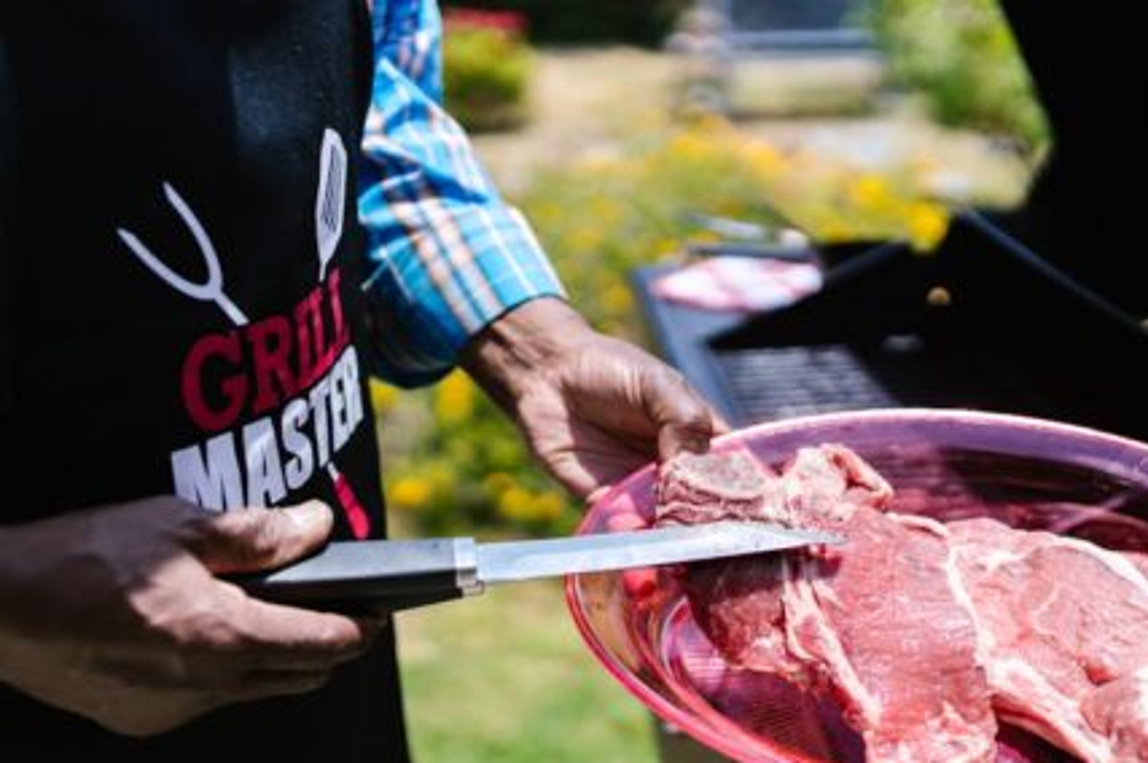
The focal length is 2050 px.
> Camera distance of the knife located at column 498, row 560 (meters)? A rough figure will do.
0.97 m
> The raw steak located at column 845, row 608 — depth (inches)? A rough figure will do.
40 in
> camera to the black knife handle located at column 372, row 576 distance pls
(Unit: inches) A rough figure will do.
38 in
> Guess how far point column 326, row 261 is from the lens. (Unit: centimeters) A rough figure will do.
112 cm
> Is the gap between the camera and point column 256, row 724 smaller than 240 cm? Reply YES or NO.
YES
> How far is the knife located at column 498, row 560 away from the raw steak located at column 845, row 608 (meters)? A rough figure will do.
0.18 m
